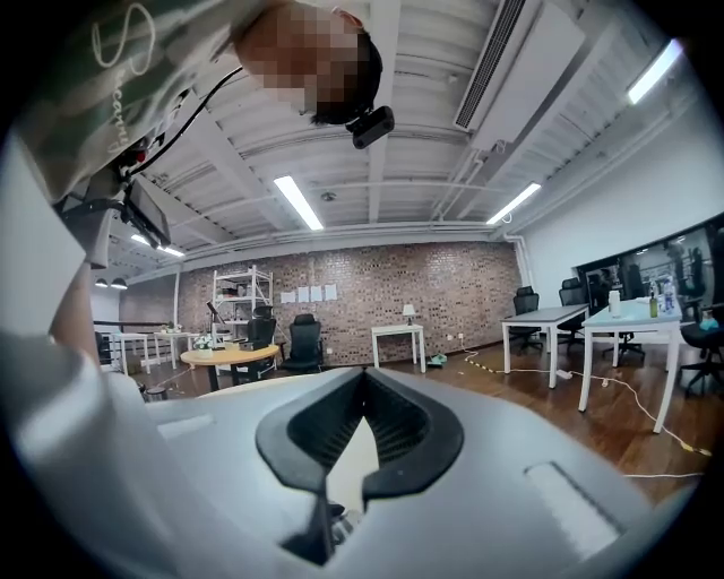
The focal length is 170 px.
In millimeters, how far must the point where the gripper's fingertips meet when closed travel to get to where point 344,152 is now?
2385

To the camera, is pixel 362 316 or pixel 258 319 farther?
pixel 362 316

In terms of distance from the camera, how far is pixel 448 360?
2827 millimetres

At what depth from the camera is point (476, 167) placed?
1646 mm

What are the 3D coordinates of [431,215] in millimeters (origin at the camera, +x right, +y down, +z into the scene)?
(1268, -1352, 3046)

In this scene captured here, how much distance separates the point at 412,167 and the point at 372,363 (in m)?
3.34

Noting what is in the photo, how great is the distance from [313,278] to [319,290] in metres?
0.26

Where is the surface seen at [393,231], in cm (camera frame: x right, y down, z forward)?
(51.2, -102.3, 312.4)

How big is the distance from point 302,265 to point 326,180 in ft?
5.69

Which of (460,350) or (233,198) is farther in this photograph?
(460,350)

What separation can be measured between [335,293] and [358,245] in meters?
1.05

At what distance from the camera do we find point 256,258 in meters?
3.30

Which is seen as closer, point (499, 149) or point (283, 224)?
point (499, 149)

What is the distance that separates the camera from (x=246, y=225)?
3.01 m

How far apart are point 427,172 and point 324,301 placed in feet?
9.29

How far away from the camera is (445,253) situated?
11.133 ft

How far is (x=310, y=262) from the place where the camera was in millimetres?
3346

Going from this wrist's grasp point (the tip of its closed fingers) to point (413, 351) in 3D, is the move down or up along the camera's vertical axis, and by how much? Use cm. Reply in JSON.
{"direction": "down", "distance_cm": 118.0}

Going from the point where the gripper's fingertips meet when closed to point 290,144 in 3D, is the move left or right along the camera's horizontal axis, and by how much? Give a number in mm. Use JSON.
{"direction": "left", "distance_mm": 861}

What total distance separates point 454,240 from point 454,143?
2.10m

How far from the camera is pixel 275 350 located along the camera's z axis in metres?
1.57

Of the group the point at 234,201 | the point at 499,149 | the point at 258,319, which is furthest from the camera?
the point at 234,201

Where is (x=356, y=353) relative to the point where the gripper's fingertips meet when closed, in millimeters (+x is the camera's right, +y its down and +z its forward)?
(-167, 1241, 2975)

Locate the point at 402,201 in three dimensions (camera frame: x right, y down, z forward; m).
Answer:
(0.658, -1.523, 2.894)

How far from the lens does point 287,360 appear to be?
2.21 m

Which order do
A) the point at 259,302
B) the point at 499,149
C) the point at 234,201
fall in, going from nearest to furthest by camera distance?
1. the point at 499,149
2. the point at 234,201
3. the point at 259,302

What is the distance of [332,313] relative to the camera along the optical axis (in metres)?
3.19
